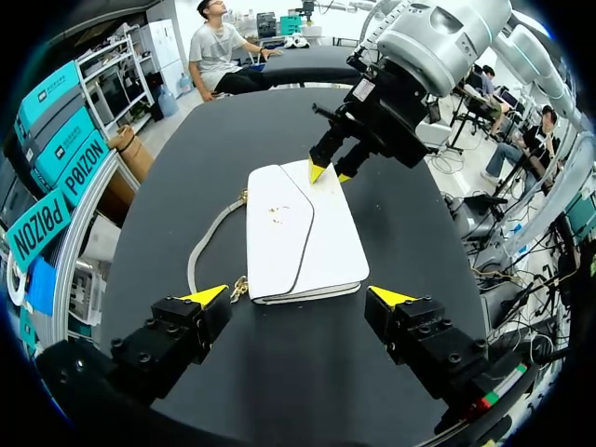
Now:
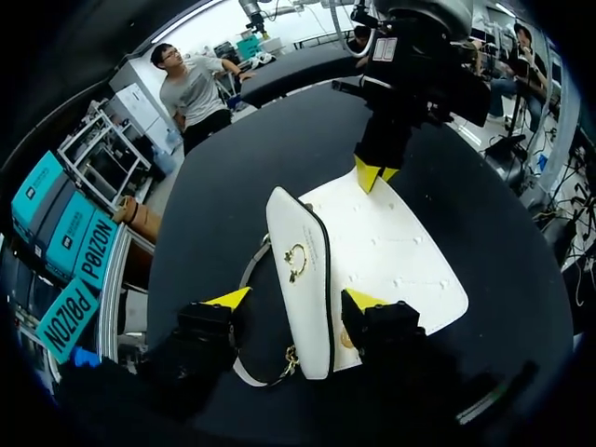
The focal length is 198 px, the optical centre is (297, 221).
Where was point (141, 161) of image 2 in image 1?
[146, 96]
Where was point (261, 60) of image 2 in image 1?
[295, 43]
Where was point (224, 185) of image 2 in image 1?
[221, 145]
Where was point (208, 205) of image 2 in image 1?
[202, 157]
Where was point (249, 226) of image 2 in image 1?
[229, 186]
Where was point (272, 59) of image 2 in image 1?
[306, 45]
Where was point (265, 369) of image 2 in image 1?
hidden
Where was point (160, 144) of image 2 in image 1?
[170, 86]
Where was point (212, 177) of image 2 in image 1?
[213, 135]
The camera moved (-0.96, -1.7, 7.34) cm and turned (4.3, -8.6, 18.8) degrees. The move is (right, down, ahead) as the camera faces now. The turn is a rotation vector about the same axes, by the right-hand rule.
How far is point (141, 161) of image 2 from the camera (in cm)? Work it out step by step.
Match in image 1: (146, 96)
Lens distortion: too large to triangulate
Depth ≈ 270.1 cm
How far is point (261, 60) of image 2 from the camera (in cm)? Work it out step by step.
Match in image 1: (295, 43)
Lens distortion: too large to triangulate
Depth ≈ 145.5 cm
